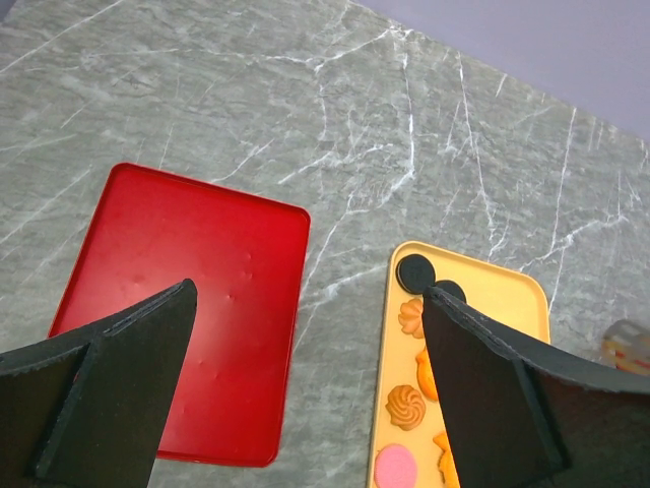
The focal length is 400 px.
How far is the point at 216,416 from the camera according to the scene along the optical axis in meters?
0.341

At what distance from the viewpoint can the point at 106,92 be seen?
40.6cm

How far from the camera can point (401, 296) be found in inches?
17.25

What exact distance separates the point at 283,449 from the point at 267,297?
13.8cm

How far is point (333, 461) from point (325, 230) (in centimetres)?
22.7

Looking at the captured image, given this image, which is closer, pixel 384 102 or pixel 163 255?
pixel 163 255

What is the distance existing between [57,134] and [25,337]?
0.190 meters

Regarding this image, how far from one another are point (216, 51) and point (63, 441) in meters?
0.484

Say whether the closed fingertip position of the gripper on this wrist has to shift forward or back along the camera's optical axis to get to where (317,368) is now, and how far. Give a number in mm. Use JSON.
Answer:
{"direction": "forward", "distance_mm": 235}

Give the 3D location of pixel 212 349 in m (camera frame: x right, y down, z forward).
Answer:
(-0.100, 0.092, 0.358)

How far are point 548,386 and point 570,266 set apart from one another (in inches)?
22.47

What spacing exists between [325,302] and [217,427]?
0.152 metres

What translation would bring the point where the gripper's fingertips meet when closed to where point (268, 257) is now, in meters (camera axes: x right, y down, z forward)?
(-0.050, -0.006, 0.255)

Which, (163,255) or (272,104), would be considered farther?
(272,104)

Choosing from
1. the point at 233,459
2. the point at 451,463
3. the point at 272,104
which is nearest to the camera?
the point at 233,459

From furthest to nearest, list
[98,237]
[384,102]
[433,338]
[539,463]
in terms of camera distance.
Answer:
[384,102]
[98,237]
[433,338]
[539,463]

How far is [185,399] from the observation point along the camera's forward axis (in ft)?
1.106

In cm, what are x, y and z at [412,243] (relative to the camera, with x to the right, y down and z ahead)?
(10.3, -0.4, 45.7)

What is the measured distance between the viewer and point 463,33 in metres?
0.606

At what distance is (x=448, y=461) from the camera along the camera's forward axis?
1.277 ft

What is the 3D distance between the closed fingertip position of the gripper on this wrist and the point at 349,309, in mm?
273

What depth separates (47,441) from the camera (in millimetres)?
71

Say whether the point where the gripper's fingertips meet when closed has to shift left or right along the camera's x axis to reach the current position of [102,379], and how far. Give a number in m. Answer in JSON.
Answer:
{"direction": "left", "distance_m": 0.043}

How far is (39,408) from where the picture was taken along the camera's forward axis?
0.224 feet

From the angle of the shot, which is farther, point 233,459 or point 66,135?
point 66,135

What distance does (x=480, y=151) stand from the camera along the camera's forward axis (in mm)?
564

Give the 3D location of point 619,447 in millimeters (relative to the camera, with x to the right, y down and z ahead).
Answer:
(41, 28, 55)
